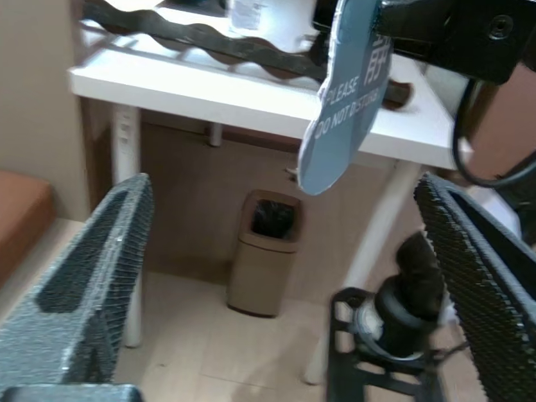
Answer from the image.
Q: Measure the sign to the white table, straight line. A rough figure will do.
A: Estimated: 46 cm.
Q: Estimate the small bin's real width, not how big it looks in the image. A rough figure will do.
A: 15 cm or so.
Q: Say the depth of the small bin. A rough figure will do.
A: 105 cm.
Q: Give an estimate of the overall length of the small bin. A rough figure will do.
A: About 35 cm.
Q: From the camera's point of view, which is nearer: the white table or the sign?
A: The nearer one is the sign.
